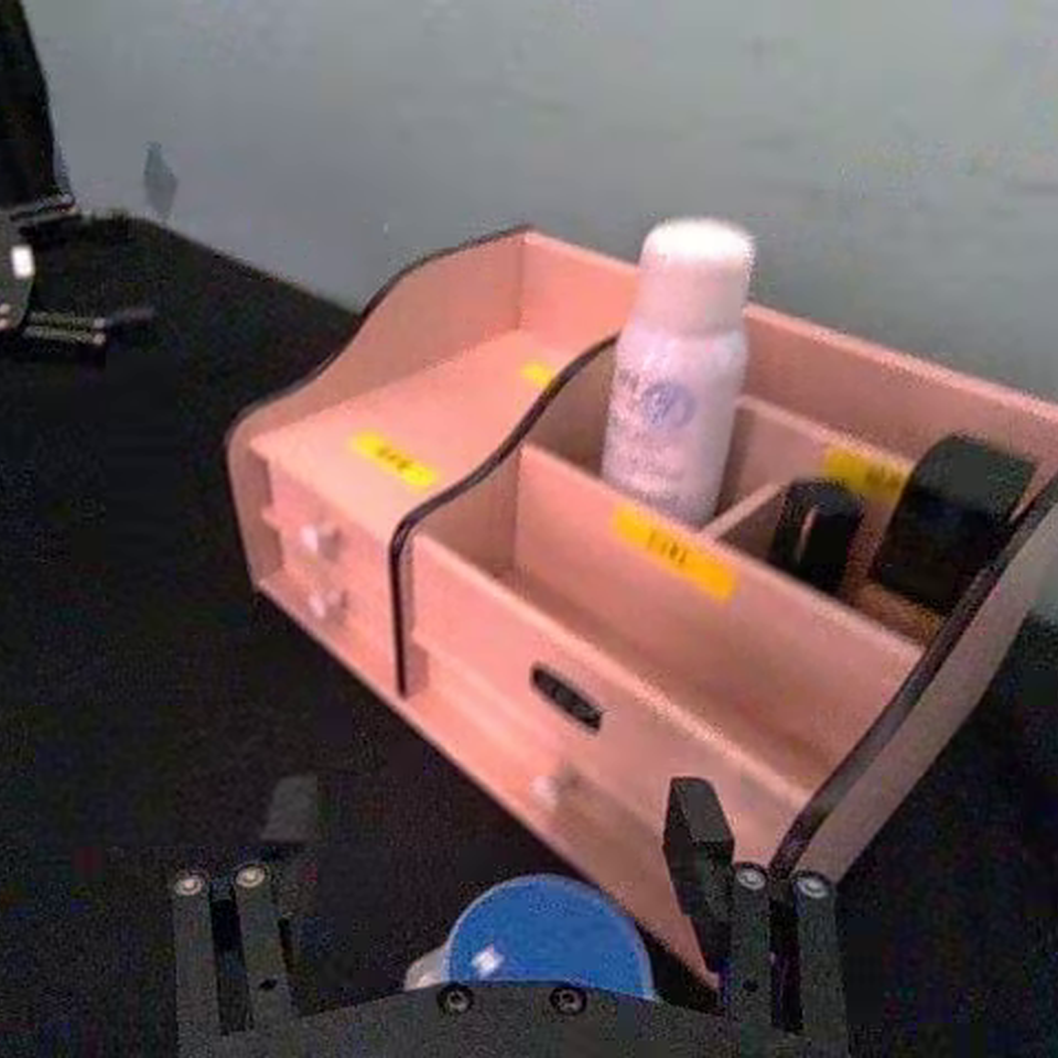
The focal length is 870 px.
The true length of the facial cleanser, not its pixel size, is 9.9 cm.
Of the tiered storage box and the watermelon frost, the camera is farther from the tiered storage box.
The facial cleanser measures 4.3 cm across.
From the facial cleanser @ (679, 364) to the tiered storage box @ (479, 594) it is 10.1 cm.
